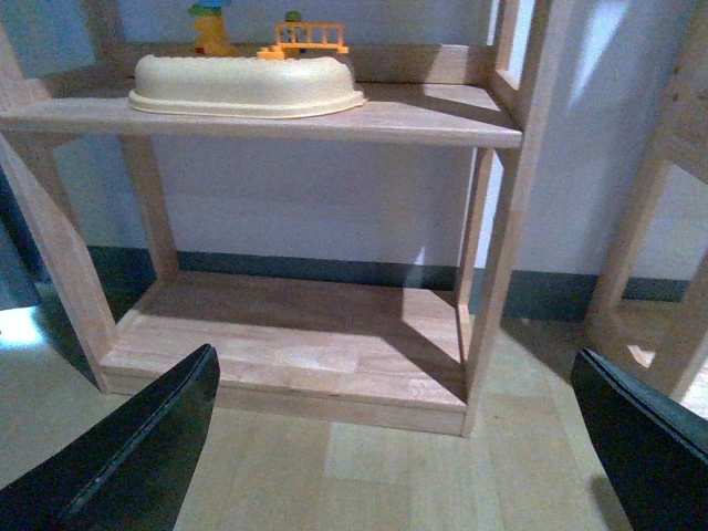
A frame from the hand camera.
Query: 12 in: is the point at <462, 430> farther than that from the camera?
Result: yep
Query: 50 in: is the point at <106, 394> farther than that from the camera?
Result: nope
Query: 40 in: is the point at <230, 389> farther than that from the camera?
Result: nope
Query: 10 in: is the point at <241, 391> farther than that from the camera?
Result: yep
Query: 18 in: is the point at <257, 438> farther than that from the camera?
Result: yep
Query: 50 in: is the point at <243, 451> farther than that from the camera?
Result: nope
